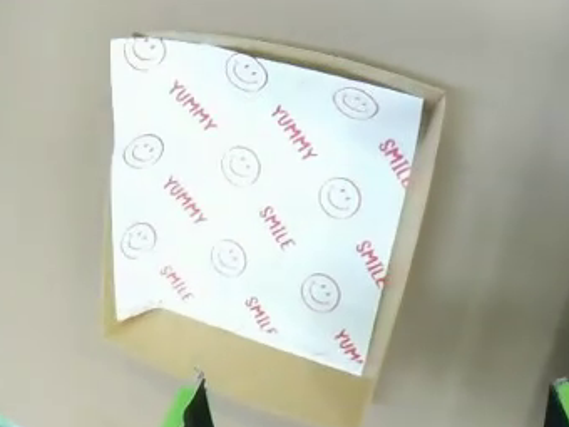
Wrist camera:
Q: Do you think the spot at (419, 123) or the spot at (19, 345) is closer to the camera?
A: The spot at (419, 123) is nearer.
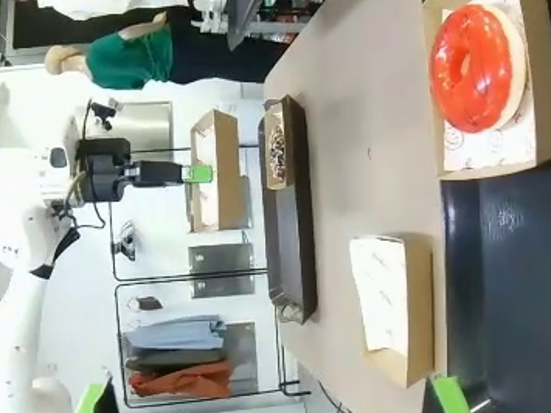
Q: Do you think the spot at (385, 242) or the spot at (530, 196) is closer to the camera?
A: The spot at (530, 196) is nearer.
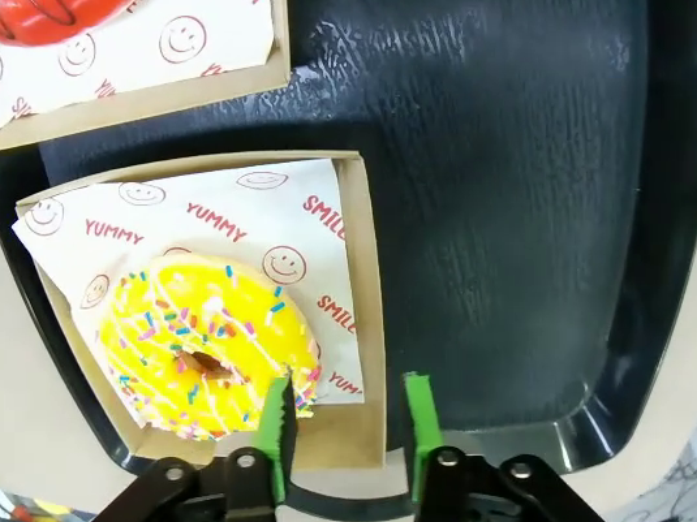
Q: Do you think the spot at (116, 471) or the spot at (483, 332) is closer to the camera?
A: The spot at (483, 332) is nearer.
